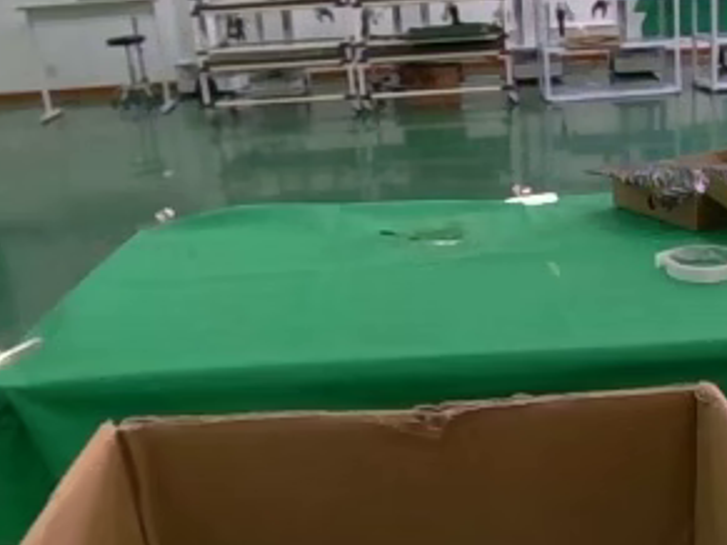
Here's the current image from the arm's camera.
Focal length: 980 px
Query: Which of these is closer to the viewer: the surface at <271, 33> or the tape roll at <700, 261>?
Result: the tape roll at <700, 261>
Query: Which of these is closer to the viewer: the surface at <61, 438> or the surface at <73, 301>?
Result: the surface at <61, 438>
Query: Which of these is closer to the viewer: the surface at <420, 238> or the surface at <410, 533>?
Result: the surface at <410, 533>
Query: How far apart, point to point, are the tape roll at <700, 261> and the surface at <73, 301> (cm)?
Result: roughly 68.7 cm
Query: How far away does the surface at <640, 303> sit from the point where this was shot (cm)?
Result: roughly 95.8 cm
